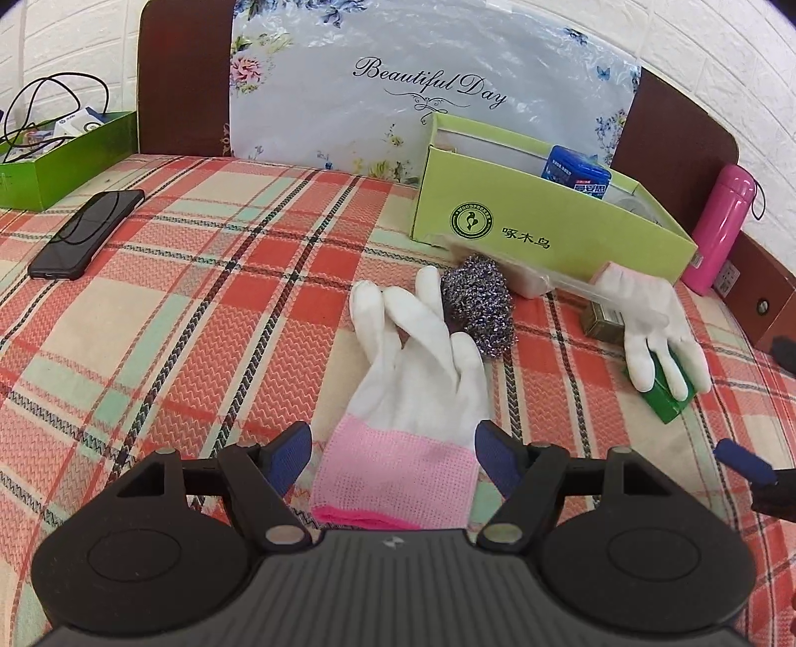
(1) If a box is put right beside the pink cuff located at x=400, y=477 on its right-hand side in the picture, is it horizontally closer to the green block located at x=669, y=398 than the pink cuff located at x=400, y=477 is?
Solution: yes
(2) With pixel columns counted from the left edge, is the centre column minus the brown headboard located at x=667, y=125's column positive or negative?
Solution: negative
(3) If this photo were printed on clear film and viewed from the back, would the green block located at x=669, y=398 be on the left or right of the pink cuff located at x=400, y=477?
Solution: left
